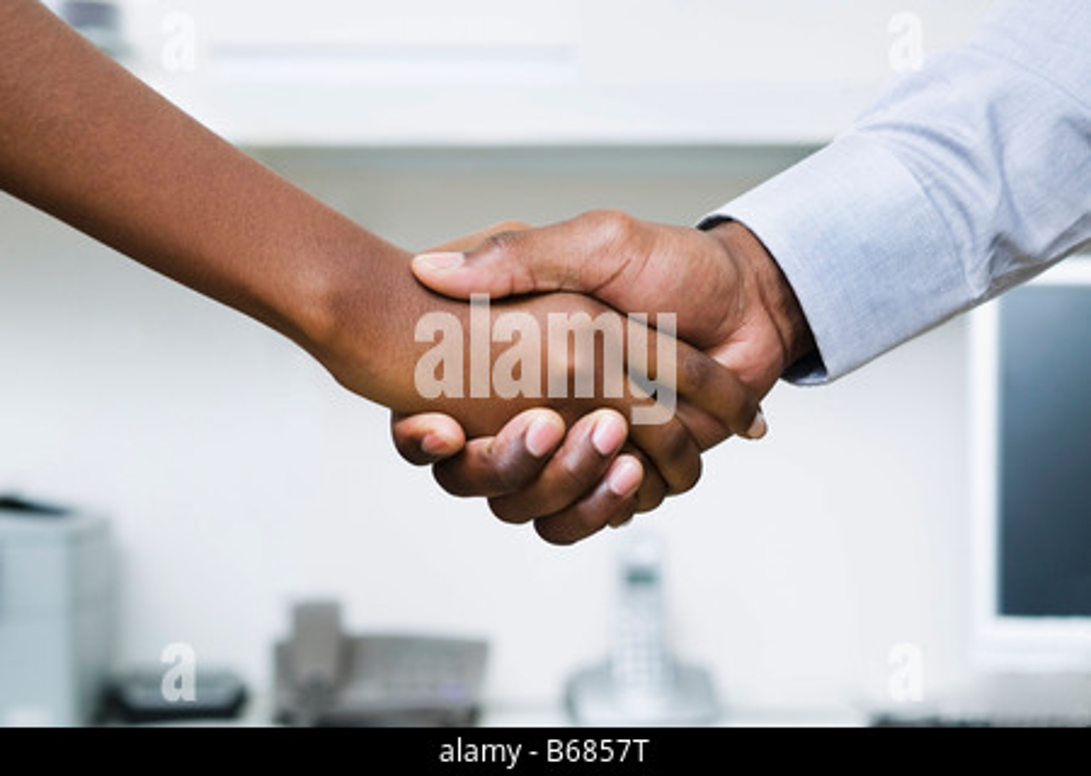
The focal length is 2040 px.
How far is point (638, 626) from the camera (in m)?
1.86
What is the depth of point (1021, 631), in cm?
183.2
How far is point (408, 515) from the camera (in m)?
1.98
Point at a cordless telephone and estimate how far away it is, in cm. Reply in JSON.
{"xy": [641, 655], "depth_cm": 185.8}
